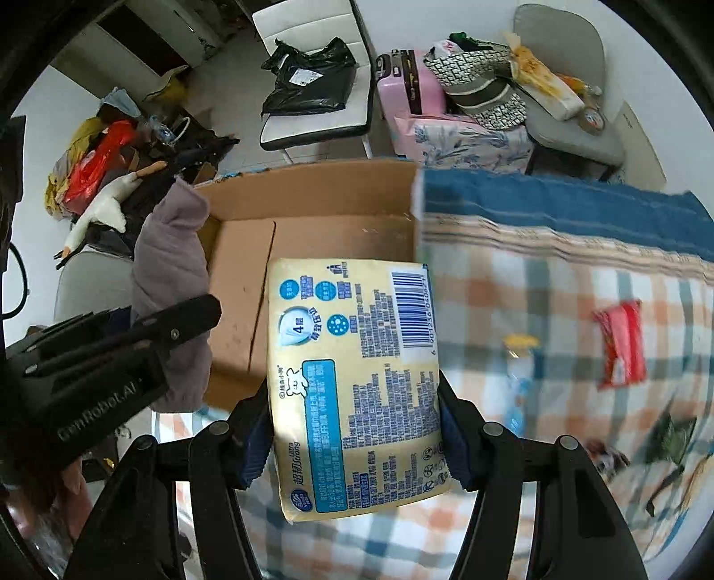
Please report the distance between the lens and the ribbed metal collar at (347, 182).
I don't see a ribbed metal collar.
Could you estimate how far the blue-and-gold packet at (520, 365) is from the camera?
Roughly 147mm from the viewpoint.
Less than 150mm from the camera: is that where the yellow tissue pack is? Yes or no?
yes
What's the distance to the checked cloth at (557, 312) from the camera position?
145mm, roughly.
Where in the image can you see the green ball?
I can't tell, because I don't see any green ball.
